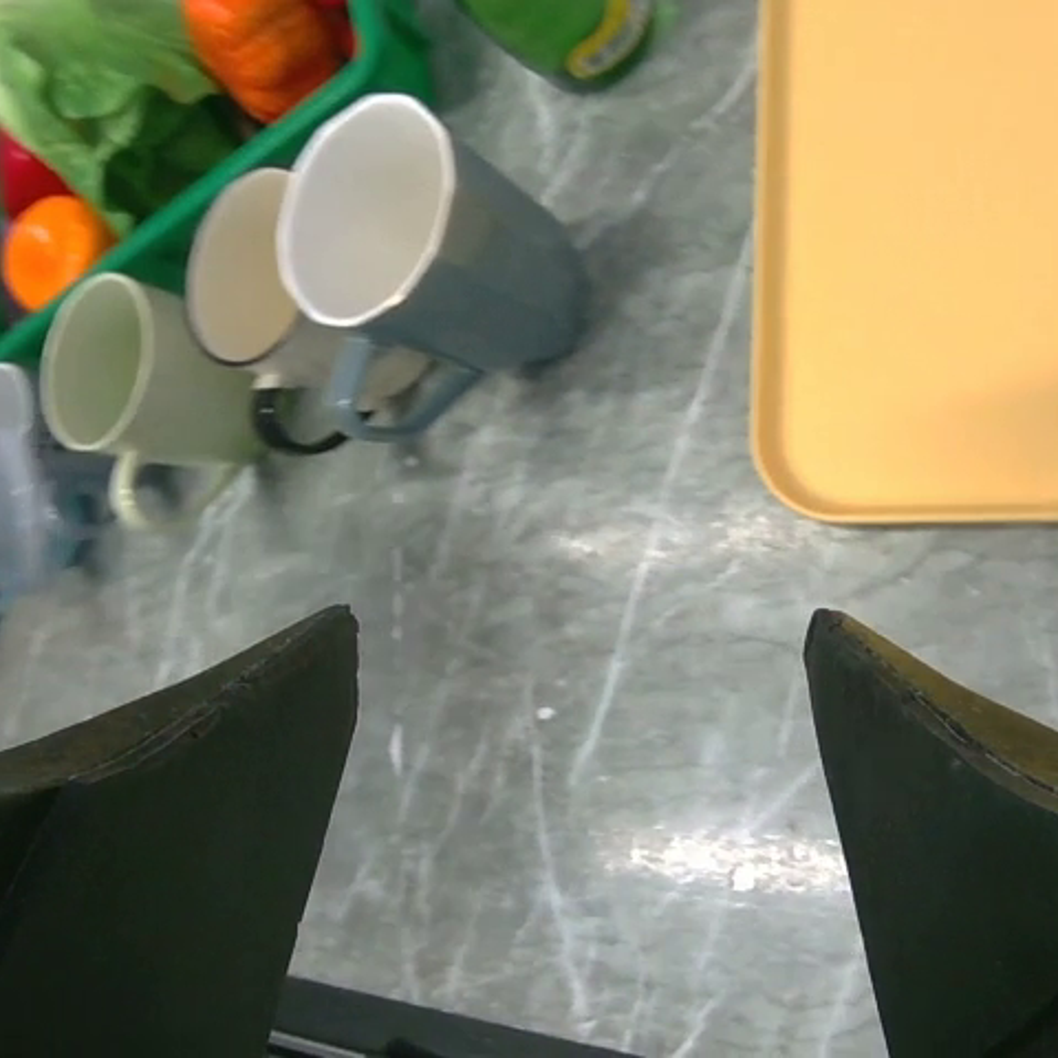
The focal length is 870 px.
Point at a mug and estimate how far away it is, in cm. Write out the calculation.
Location: (386, 252)
Opposite edges: (304, 310), (525, 194)
Size in pixels = sqrt((525 - 304)**2 + (310 - 194)**2) = 250 px
True size ~ 9.2 cm
Distance from the camera = focal length * true size / size in pixels = 870 * 9.2 / 250 = 32.0 cm
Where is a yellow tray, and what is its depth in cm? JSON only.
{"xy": [1028, 203], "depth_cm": 30.0}
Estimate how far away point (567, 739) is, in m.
0.370
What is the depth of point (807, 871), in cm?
31.6
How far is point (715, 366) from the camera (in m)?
0.354
